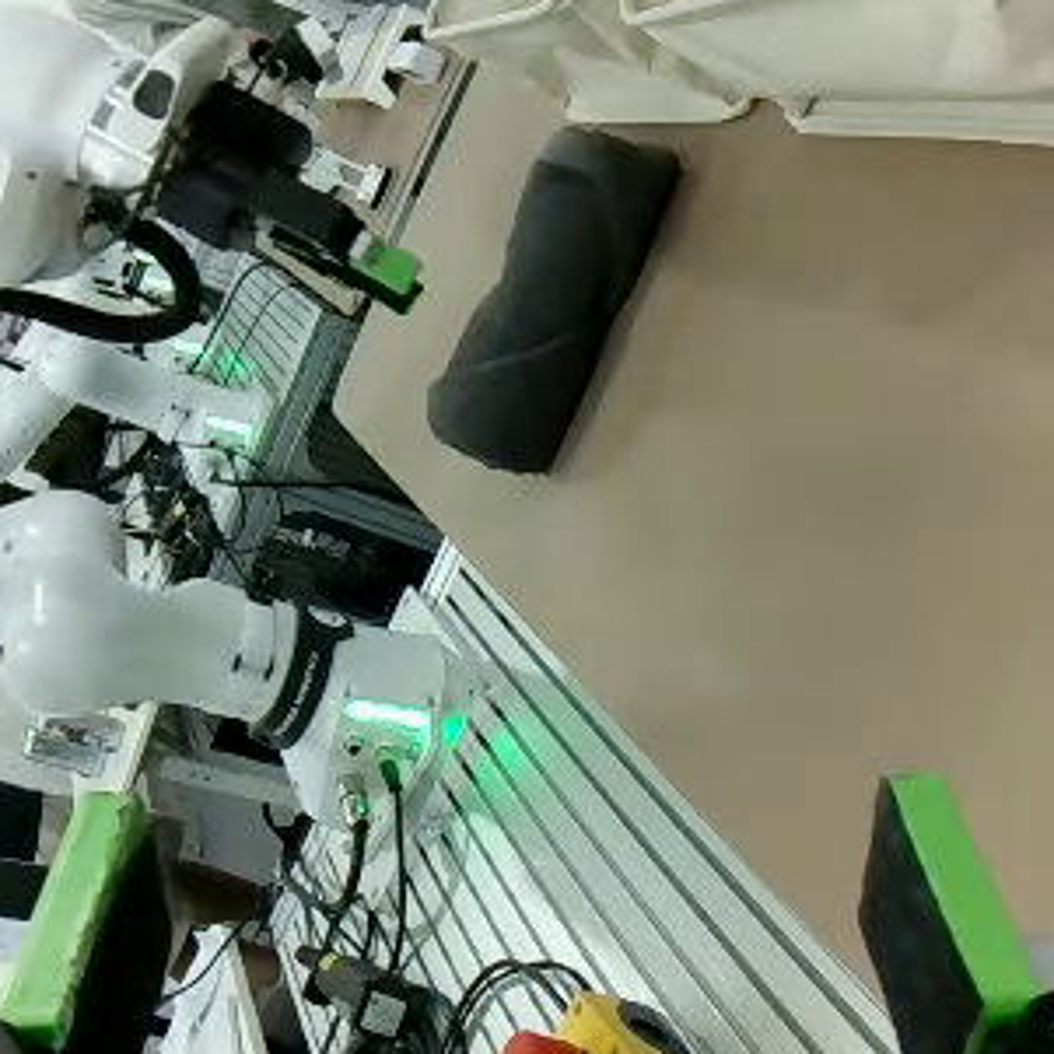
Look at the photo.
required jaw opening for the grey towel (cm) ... 7.5
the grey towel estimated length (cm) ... 20.7
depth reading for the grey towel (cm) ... 72.9
